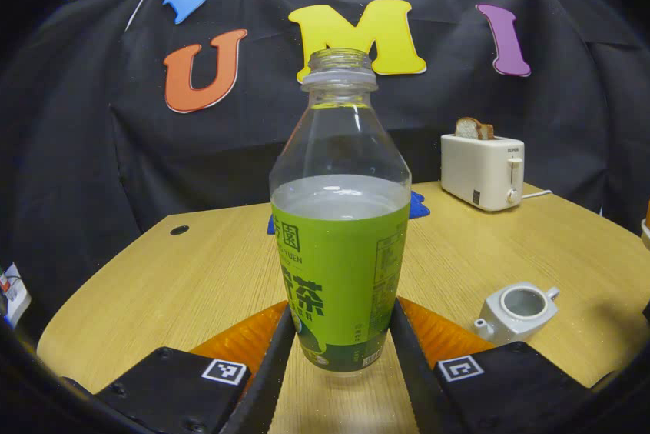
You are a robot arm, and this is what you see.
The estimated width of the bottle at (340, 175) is 5.3 cm.
